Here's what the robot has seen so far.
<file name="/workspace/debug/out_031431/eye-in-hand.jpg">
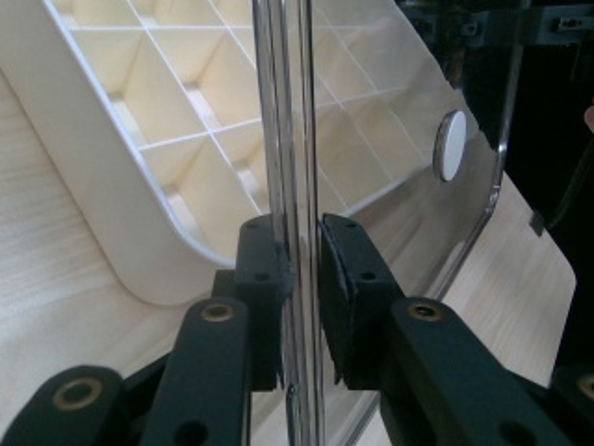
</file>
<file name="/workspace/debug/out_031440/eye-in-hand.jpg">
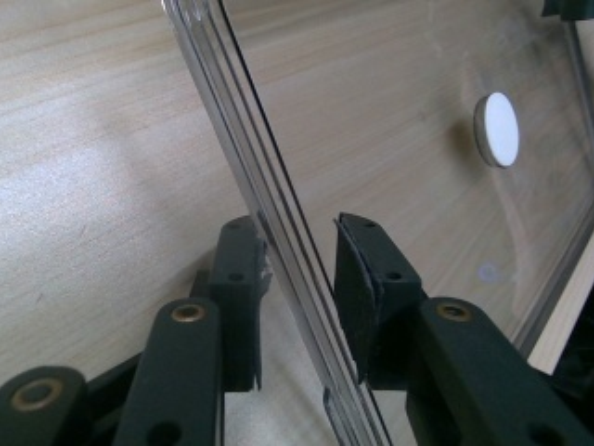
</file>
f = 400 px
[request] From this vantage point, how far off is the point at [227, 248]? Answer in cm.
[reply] 8.3 centimeters
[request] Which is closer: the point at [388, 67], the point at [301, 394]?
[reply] The point at [301, 394]
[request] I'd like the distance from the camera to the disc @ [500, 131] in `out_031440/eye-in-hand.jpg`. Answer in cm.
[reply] 19.7 centimeters
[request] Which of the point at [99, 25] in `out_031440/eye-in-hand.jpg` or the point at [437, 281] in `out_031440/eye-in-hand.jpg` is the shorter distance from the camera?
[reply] The point at [99, 25] in `out_031440/eye-in-hand.jpg`
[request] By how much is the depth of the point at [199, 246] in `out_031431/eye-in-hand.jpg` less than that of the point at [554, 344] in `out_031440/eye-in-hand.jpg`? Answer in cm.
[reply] 11.0 centimeters
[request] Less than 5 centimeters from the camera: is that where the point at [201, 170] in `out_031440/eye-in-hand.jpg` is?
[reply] No
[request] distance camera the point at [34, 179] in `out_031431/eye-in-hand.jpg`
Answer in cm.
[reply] 17.5 centimeters
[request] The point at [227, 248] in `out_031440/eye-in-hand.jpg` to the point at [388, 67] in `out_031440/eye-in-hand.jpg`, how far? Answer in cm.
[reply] 13.9 centimeters
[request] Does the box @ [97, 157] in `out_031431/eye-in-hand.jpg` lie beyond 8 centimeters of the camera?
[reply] Yes
